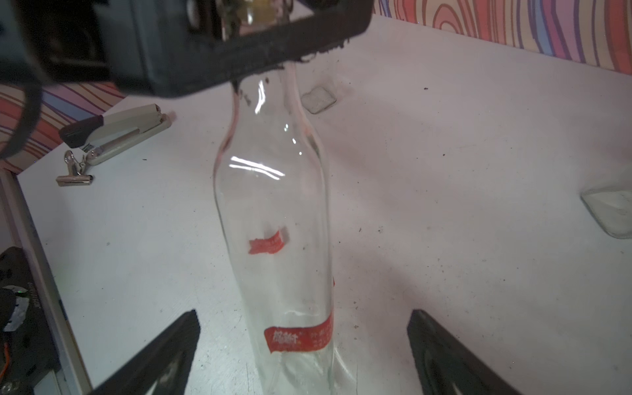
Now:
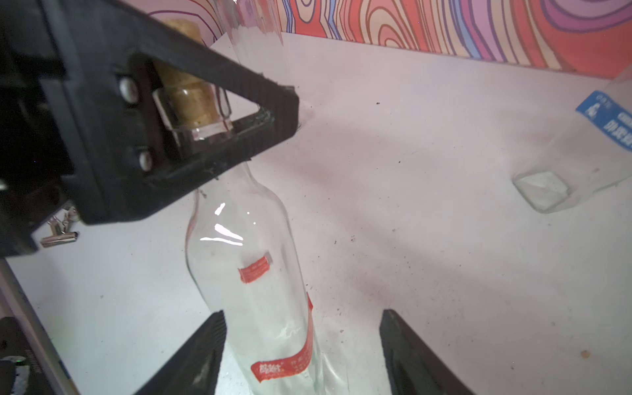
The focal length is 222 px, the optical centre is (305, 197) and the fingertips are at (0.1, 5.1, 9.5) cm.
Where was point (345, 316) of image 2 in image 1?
[362, 312]
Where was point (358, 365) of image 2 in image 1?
[370, 367]
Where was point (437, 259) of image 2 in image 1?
[477, 269]
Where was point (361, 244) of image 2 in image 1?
[389, 237]
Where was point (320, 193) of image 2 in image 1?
[349, 174]
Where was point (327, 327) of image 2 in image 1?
[340, 319]
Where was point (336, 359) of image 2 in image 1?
[346, 356]
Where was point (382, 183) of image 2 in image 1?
[421, 175]
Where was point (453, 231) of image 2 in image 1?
[500, 241]
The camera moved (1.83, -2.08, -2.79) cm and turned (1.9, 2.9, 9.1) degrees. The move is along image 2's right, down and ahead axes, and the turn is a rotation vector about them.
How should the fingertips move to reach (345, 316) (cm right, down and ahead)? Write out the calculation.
In image 1: (362, 312)
Lens distortion: small
Without the rotation = (362, 312) rotated by (-1.9, -2.9, -9.1) degrees = (369, 310)
Disparity in x = 369 - 345 = 24 px
Pixels from centre = 369 - 305 = 64 px
Depth = (focal length · move right - pixels from centre · move ahead) / disparity = (222 · 1.83 - 64 · (-2.79)) / 24 = (406.26 - (-178.56)) / 24 = 584.82 / 24 = 24.4 cm
Right of the camera ≈ 4.5 cm
Down from the camera ≈ 12.3 cm
From the fingertips = (right, down, depth) - fingertips = (4.5, 12.3, 24.4) - (0.1, 5.1, 9.5) = (4.4, 7.2, 14.9) cm
Would the fingertips close on that exact spot? no
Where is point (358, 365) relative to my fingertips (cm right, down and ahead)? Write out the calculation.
In image 1: (370, 367)
Lens distortion: small
Without the rotation = (370, 367) rotated by (-1.9, -2.9, -9.1) degrees = (386, 364)
Disparity in x = 386 - 358 = 28 px
Pixels from centre = 386 - 305 = 81 px
Depth = (focal length · move right - pixels from centre · move ahead) / disparity = (222 · 1.83 - 81 · (-2.79)) / 28 = (406.26 - (-225.99)) / 28 = 632.25 / 28 = 22.6 cm
Right of the camera ≈ 5.5 cm
Down from the camera ≈ 16.0 cm
From the fingertips = (right, down, depth) - fingertips = (5.5, 16.0, 22.6) - (0.1, 5.1, 9.5) = (5.4, 10.9, 13.1) cm
Would the fingertips close on that exact spot? no
